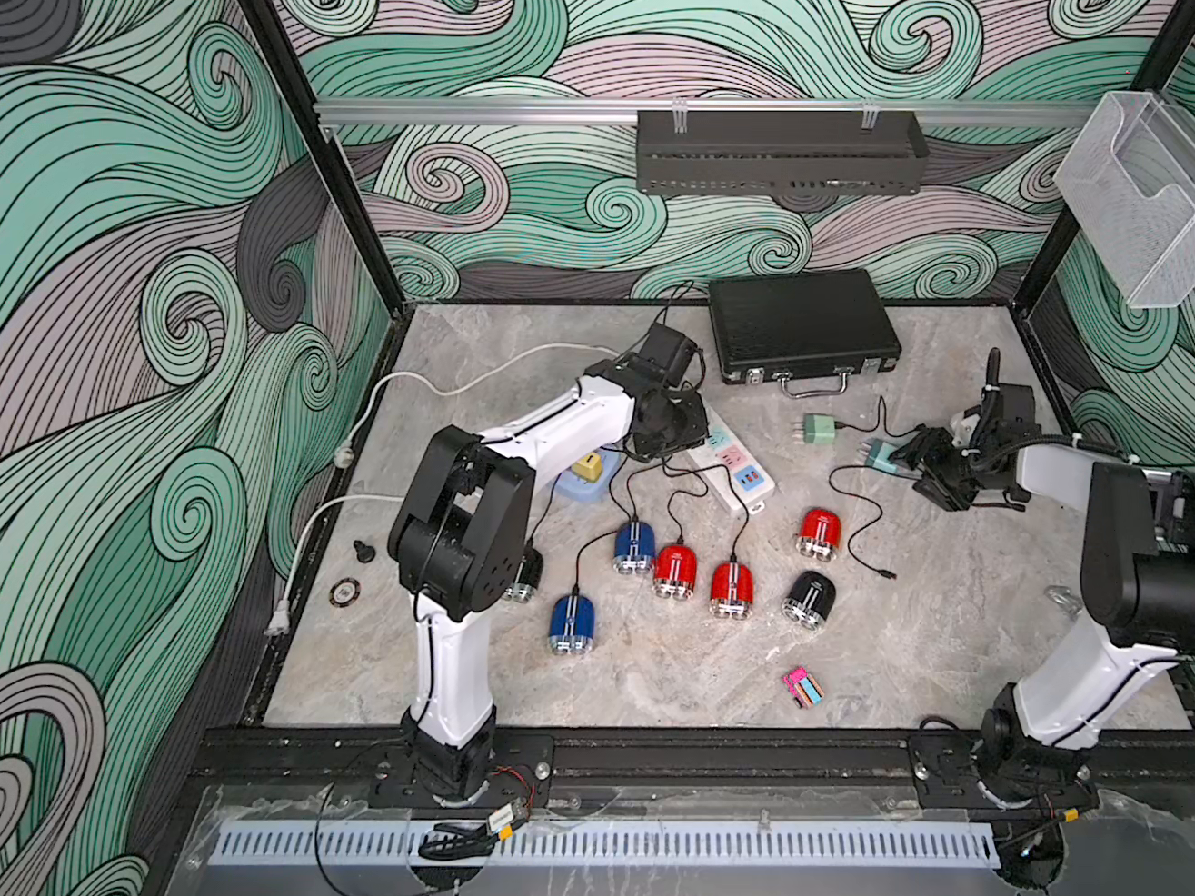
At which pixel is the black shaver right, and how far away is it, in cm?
(811, 597), 85.2 cm
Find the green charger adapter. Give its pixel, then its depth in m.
(813, 428), 1.033 m
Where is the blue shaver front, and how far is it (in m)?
(571, 620), 0.834 m
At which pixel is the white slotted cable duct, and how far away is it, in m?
(232, 844), 0.708 m
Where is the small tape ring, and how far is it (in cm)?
(344, 592), 88.4 cm
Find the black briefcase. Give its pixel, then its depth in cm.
(841, 316), 116.1 cm
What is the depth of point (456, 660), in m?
0.57
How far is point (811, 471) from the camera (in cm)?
101.2
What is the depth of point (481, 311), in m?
1.23
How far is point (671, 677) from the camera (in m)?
0.82
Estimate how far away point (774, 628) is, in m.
0.86
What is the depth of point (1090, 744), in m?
0.62
